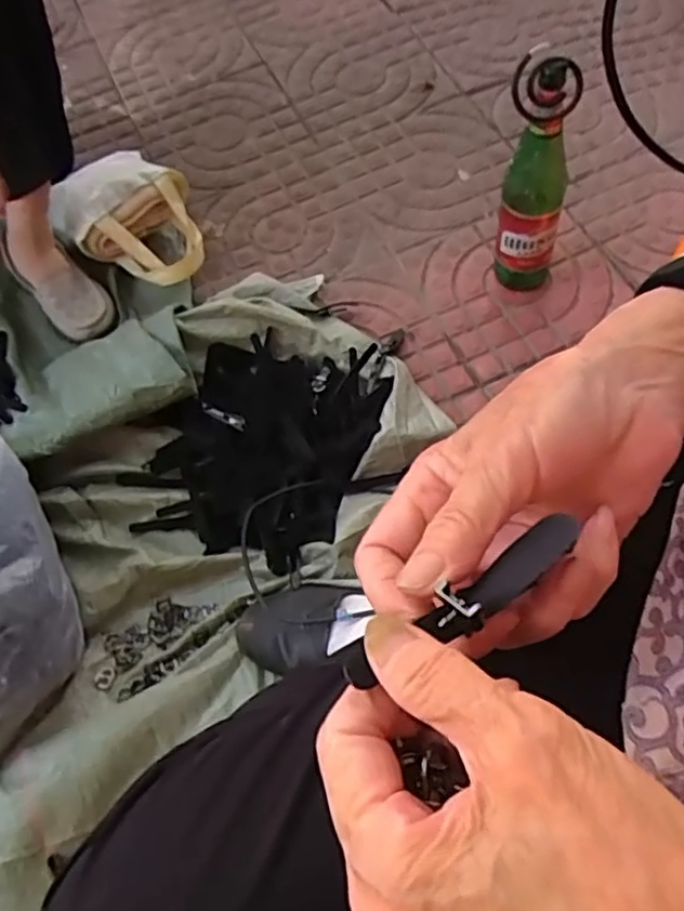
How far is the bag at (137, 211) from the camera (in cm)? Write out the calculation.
Edges: (52, 224), (196, 225)
Real span ≈ 19.5 cm
Span in pixels = √((196 - 52)² + (225 - 224)²) = 144 px
Focal length ≈ 700 px
Depth = focal length × real span / span in pixels = 700 × 19.5 / 144 = 94.8 cm
